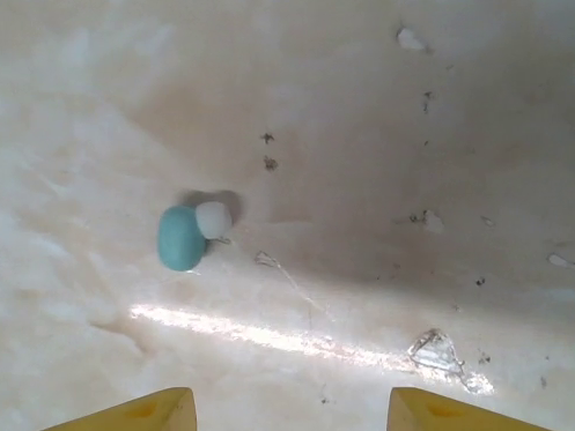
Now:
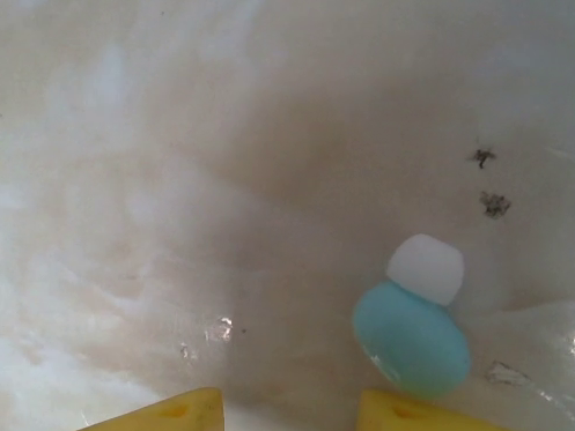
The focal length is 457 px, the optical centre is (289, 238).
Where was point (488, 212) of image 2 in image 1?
[267, 167]
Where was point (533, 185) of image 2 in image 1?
[289, 157]
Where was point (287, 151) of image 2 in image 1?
[171, 114]
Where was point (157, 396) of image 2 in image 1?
[65, 252]
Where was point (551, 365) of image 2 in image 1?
[286, 256]
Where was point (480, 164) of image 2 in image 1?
[266, 141]
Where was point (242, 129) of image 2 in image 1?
[148, 97]
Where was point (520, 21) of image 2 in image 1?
[292, 74]
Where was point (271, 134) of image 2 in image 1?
[164, 103]
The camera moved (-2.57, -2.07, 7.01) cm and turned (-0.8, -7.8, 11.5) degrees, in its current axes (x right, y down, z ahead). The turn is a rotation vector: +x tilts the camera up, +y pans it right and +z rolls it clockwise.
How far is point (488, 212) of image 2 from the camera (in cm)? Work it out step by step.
Same point in image 1: (267, 167)
Lens distortion: small
Corrected for the turn = (267, 167) rotated by (0.8, 7.8, -11.5) degrees = (315, 160)
Shift in x = 315 - 488 = -173 px
Pixels from centre = 315 - 289 = 26 px
Depth = (focal length × move right - pixels from centre × move ahead) / shift = (457 × (-2.57) - 26 × 7.01) / (-173) = (-1174.49 - 182.26) / (-173) = -1356.75 / (-173) = 7.8 cm
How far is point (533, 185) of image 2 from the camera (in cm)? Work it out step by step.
Same point in image 1: (289, 157)
Lens distortion: small
Corrected for the turn = (289, 157) rotated by (0.8, 7.8, -11.5) degrees = (334, 145)
Shift in x = 334 - 533 = -199 px
Pixels from centre = 334 - 289 = 45 px
Depth = (focal length × move right - pixels from centre × move ahead) / shift = (457 × (-2.57) - 45 × 7.01) / (-199) = (-1174.49 - 315.45) / (-199) = -1489.94 / (-199) = 7.5 cm
